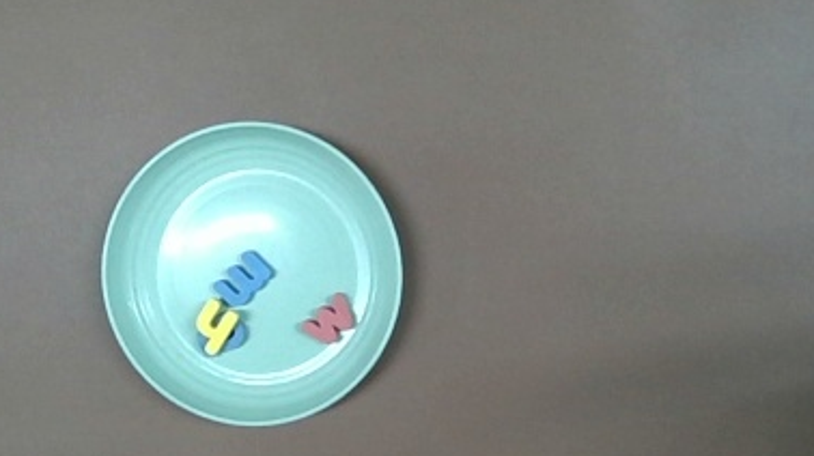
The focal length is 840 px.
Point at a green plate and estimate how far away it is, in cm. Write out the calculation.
Pixel: (151, 203)
Opposite edges: (253, 121), (253, 426)
Size in the image = 426 - 121 = 305 px
Real size ~ 20.2 cm
Distance = focal length * real size / size in the image = 840 * 20.2 / 305 = 55.6 cm
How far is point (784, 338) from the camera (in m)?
0.547
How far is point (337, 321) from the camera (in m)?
0.559
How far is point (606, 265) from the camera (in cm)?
55.2
